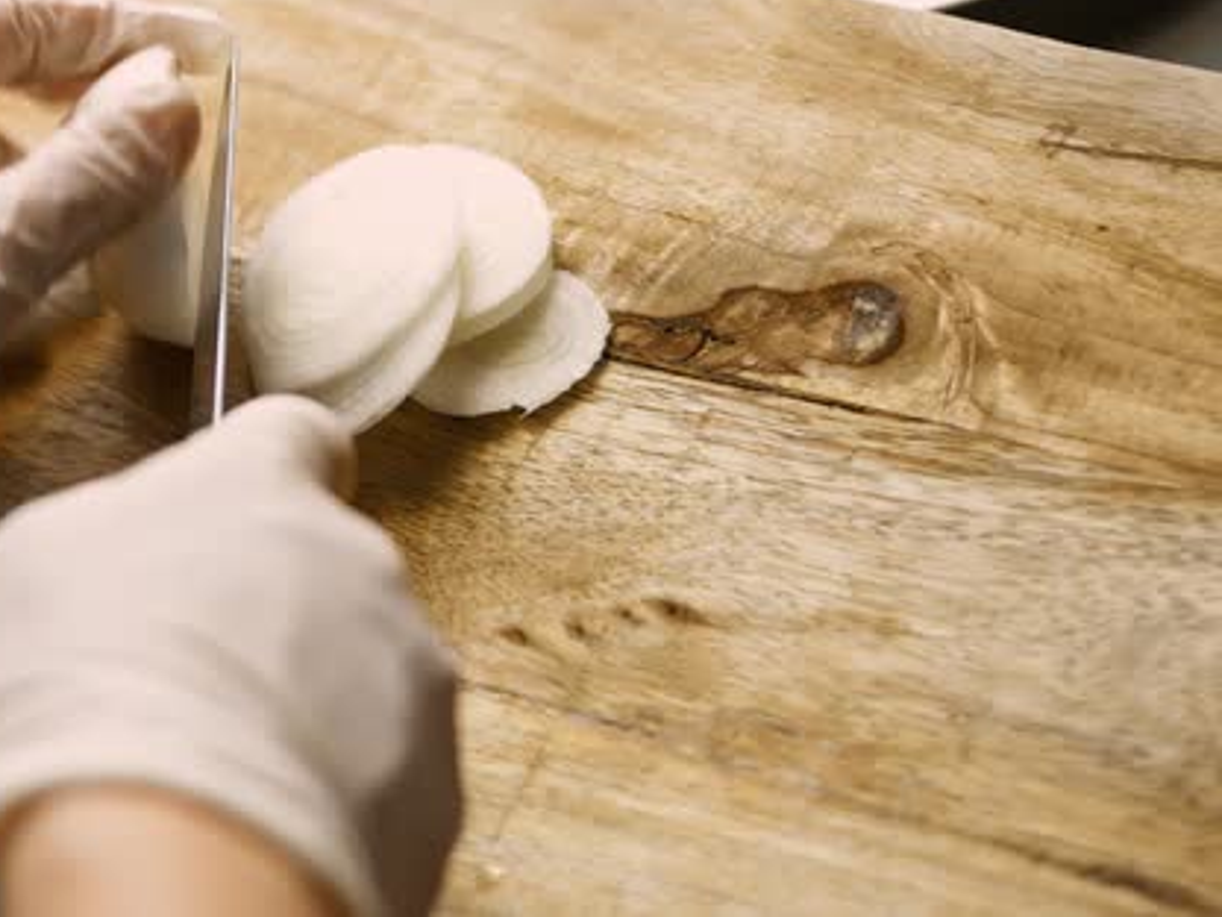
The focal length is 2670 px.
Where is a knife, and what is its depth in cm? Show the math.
Position in the image: (218, 271)
Edges: (210, 424), (233, 33)
Apparent size = sqrt((233 - 210)^2 + (424 - 33)^2) = 392 px
Actual size: about 8.5 cm
Depth = focal length * actual size / apparent size = 2670 * 8.5 / 392 = 57.9 cm
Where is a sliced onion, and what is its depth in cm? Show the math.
Position in the image: (348, 268)
Edges: (257, 383), (433, 166)
Apparent size = sqrt((433 - 257)^2 + (383 - 166)^2) = 279 px
Actual size: about 6.2 cm
Depth = focal length * actual size / apparent size = 2670 * 6.2 / 279 = 59.3 cm
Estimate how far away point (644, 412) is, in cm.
60.5
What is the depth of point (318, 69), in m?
0.66
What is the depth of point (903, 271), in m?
0.62
